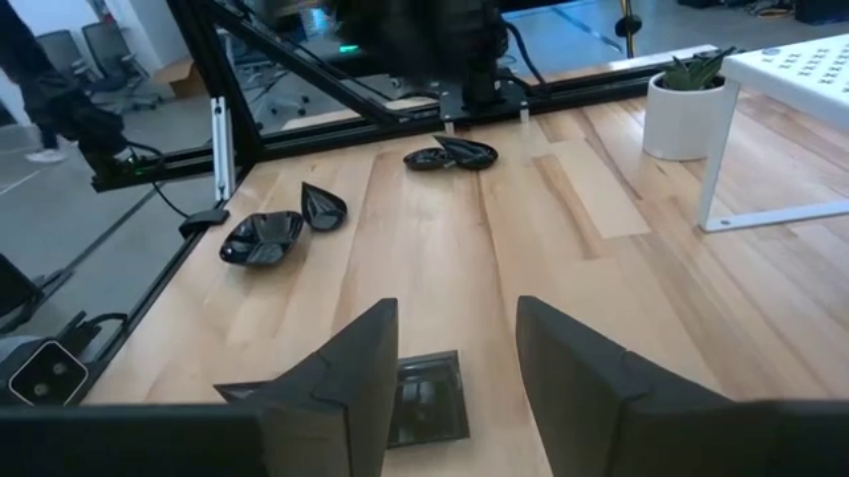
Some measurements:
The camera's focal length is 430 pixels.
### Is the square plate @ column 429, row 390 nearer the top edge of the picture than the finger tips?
no

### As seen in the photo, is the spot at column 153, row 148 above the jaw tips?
yes

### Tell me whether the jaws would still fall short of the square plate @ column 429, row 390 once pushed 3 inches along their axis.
yes

